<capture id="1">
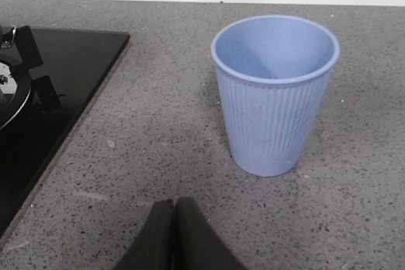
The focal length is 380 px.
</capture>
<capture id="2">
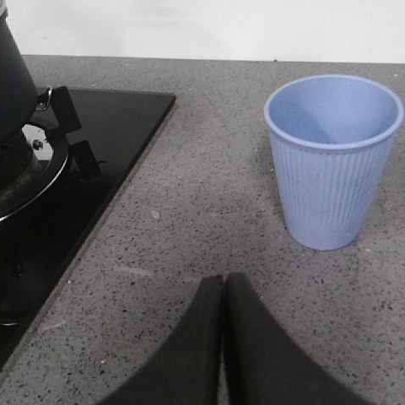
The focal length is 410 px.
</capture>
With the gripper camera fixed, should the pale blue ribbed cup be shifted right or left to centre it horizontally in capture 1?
left
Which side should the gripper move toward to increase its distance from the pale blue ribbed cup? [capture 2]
left
